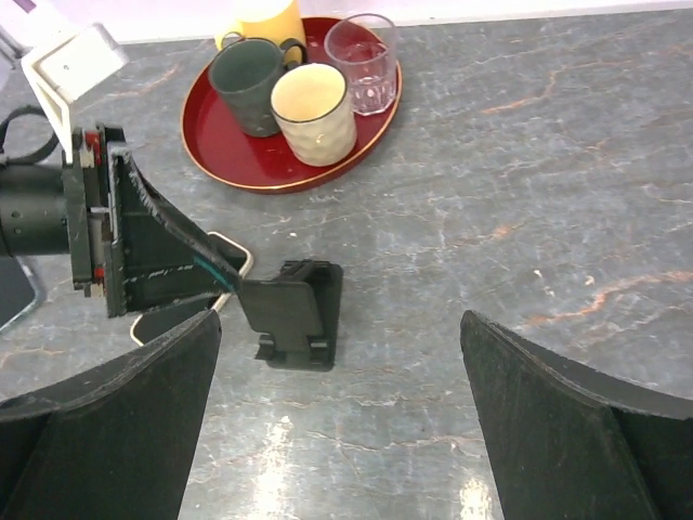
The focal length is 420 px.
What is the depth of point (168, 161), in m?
0.582
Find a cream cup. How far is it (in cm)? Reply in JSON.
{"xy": [312, 108], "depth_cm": 45.9}
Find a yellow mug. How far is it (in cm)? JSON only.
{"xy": [260, 16], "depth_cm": 50.9}
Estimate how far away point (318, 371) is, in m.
0.419
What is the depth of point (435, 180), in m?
0.489
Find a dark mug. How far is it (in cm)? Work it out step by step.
Pixel: (246, 77)
Endpoints: (236, 119), (267, 40)
Apparent span = √((267 - 236)² + (119 - 40)²) = 85 px
True span ≈ 10.1 cm
Depth = focal length · true span / apparent span = 420 · 10.1 / 85 = 49.9 cm
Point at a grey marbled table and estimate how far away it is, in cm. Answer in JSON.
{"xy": [541, 195], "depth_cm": 45.6}
